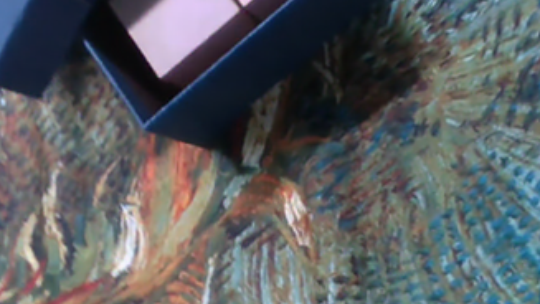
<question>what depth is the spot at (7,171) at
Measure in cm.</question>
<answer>About 51.7 cm from the camera.</answer>
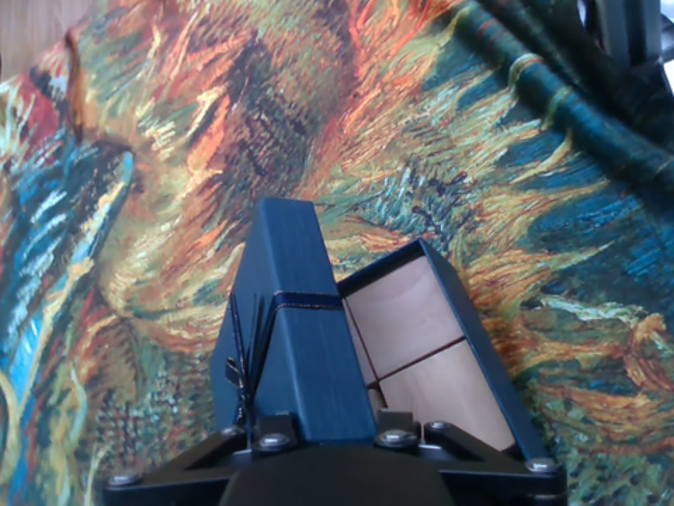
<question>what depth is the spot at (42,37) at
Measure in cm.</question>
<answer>About 223.9 cm from the camera.</answer>
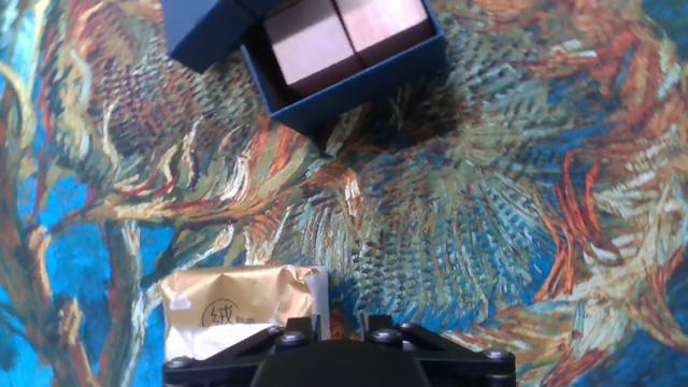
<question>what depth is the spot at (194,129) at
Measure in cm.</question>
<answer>About 47.2 cm from the camera.</answer>
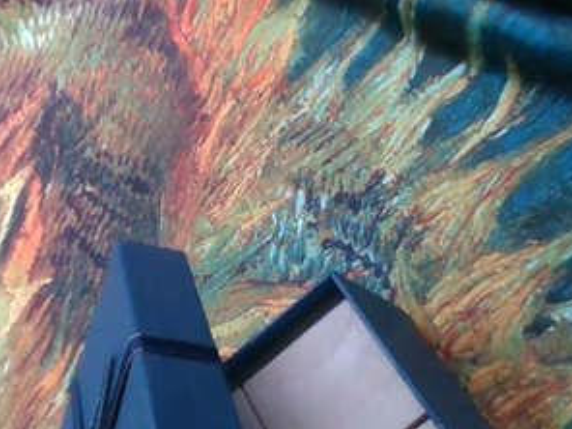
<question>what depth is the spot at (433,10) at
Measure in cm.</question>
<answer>About 40.2 cm from the camera.</answer>
